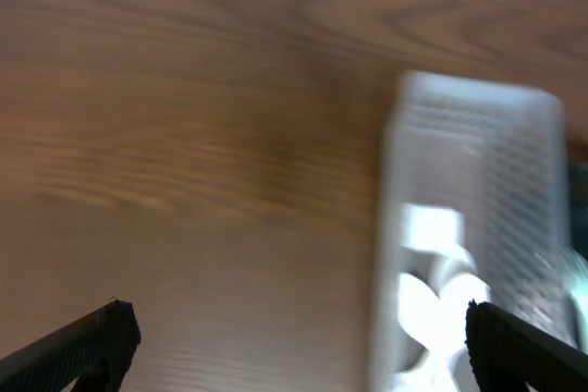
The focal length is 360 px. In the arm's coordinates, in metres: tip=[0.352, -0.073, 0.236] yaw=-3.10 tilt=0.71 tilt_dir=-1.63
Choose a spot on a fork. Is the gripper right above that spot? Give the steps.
Fork: pixel (586, 292)
Where the gripper would land: (274, 296)
Gap right in the picture ≈ 0.302 m
Gap up in the picture ≈ 0.004 m
Picture right, in the arm's axes = (cos(yaw), sin(yaw)) = (cos(-3.10), sin(-3.10)) = (-0.999, -0.042)
Picture up, in the arm's axes = (-sin(yaw), cos(yaw)) = (0.042, -0.999)
Move = gap right × picture right + gap up × picture up = 0.302 × (-0.999, -0.042) + 0.004 × (0.042, -0.999) = (-0.302, -0.017) m
Target = tip + move = (0.352, -0.073) + (-0.302, -0.017) = (0.050, -0.090) m
Distance to move = √((-0.302)² + (-0.017)²) = 0.302 m
Lined up (within 0.02 m)? 0.302 ≥ 0.02, so no
